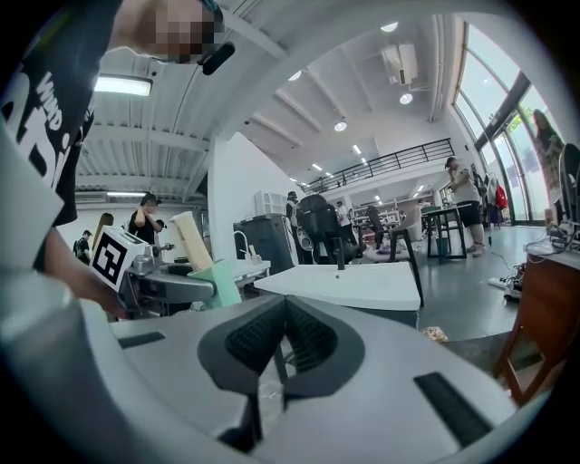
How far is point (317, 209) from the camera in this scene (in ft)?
4.17

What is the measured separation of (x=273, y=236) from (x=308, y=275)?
40.79 inches

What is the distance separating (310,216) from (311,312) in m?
1.28

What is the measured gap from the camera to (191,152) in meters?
2.13

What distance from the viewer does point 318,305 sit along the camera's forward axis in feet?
0.27

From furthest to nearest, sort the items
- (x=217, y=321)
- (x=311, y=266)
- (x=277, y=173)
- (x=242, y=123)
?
1. (x=277, y=173)
2. (x=242, y=123)
3. (x=311, y=266)
4. (x=217, y=321)

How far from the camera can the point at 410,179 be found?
4.16 meters

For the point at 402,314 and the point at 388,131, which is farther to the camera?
the point at 388,131

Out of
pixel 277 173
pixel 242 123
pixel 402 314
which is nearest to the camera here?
pixel 402 314

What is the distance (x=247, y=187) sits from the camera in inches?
121.21

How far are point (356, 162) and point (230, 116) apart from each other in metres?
6.05

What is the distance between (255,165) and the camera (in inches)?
131.62

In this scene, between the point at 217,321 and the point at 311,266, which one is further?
the point at 311,266

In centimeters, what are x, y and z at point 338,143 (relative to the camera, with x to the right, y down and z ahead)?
(226.8, -402.2, 558.7)

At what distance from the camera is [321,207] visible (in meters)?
1.25

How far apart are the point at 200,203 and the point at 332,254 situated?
15.073ft

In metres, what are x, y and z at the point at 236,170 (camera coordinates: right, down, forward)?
(-1.216, -1.352, 2.888)

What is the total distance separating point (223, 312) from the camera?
0.233ft

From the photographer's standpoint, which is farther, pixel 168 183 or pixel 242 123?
pixel 168 183

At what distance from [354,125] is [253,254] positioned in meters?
6.83

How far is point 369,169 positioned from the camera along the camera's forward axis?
5068 mm

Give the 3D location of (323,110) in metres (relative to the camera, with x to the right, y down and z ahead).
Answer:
(1.356, -4.764, 4.340)

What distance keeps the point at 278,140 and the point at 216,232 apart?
640.0 centimetres
